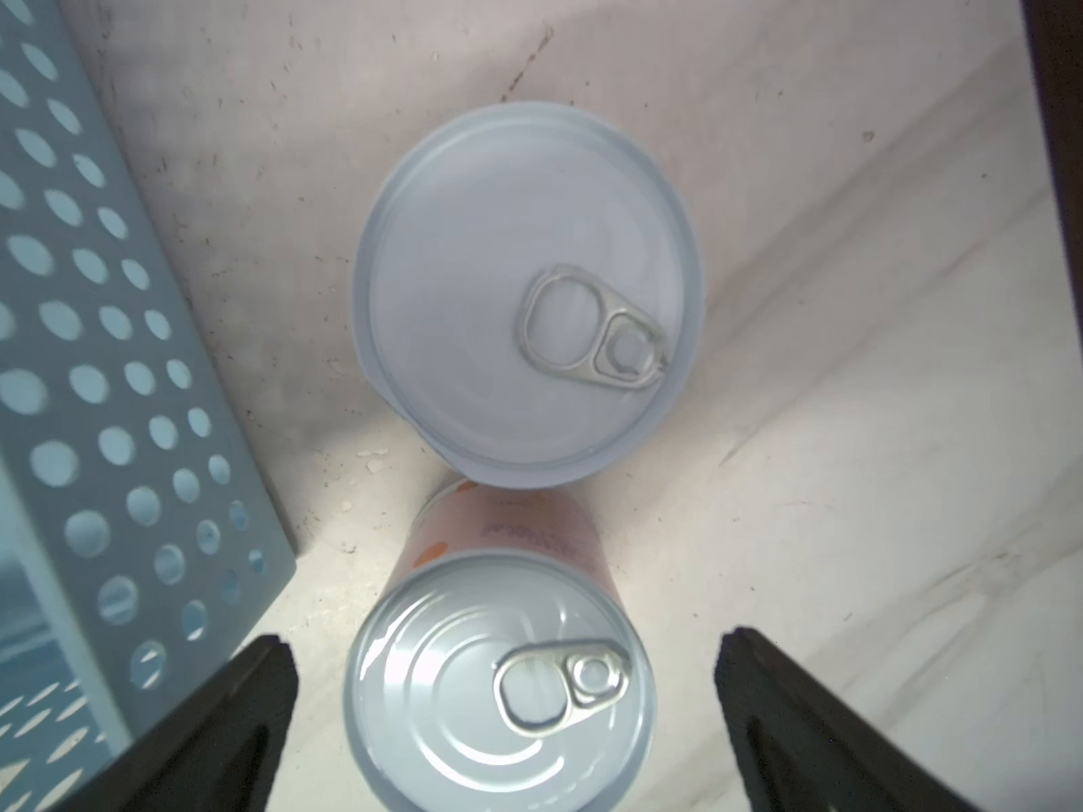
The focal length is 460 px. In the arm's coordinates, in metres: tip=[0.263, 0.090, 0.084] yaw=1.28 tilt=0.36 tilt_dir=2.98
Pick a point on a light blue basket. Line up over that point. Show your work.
Light blue basket: pixel (78, 553)
Going straight down, the gripper lands at: (507, 618)
Error right in the picture ≈ -0.084 m
Error up in the picture ≈ 0.022 m
Picture right, in the arm's axes = (cos(yaw), sin(yaw)) = (cos(1.28), sin(1.28)) = (0.287, 0.958)
Picture up, in the arm's axes = (-sin(yaw), cos(yaw)) = (-0.958, 0.287)
Move = error right × picture right + error up × picture up = -0.084 × (0.287, 0.958) + 0.022 × (-0.958, 0.287) = (-0.045, -0.074) m
Target = tip + move = (0.263, 0.090) + (-0.045, -0.074) = (0.218, 0.016) m
Distance to move = √((-0.045)² + (-0.074)²) = 0.087 m
Lined up to begin with (within 0.02 m)? 0.087 ≥ 0.02, so no
